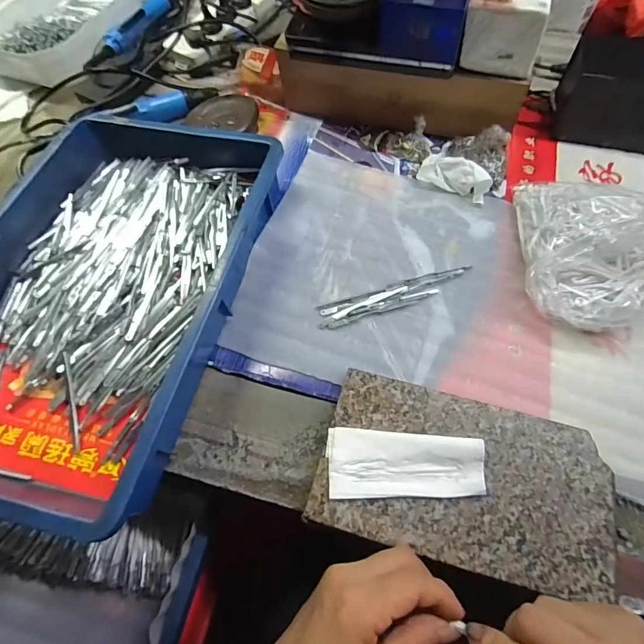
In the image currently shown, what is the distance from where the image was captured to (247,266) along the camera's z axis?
47.9 centimetres

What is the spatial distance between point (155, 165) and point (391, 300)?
0.380 metres

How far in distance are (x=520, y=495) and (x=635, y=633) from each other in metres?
0.117

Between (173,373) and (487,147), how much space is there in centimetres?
47.9

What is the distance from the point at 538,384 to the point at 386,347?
6.27 inches

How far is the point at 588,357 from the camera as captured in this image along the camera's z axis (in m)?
0.401

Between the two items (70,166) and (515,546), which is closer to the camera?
(515,546)

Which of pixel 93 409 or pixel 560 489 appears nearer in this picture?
pixel 560 489

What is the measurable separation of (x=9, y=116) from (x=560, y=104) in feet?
2.807

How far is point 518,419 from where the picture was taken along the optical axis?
354 millimetres

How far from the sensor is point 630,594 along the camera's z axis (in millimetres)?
316

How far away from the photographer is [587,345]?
0.409 metres

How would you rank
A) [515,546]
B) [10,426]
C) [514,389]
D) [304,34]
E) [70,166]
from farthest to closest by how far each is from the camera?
[70,166]
[304,34]
[10,426]
[514,389]
[515,546]

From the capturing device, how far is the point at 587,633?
0.708 feet

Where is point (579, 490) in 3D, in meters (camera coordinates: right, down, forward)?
(0.216, 0.140, 0.325)

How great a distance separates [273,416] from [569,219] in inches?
15.15

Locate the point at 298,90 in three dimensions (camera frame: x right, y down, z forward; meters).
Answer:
(-0.034, -0.350, 0.569)

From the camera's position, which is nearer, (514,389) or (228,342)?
(514,389)

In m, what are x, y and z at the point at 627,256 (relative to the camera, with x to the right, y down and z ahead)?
(0.337, -0.072, 0.402)

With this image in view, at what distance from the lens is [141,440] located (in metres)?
0.338

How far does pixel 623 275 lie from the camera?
400 mm

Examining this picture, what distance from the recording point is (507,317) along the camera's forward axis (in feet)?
1.397

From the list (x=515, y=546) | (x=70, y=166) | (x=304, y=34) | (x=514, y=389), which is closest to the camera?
(x=515, y=546)
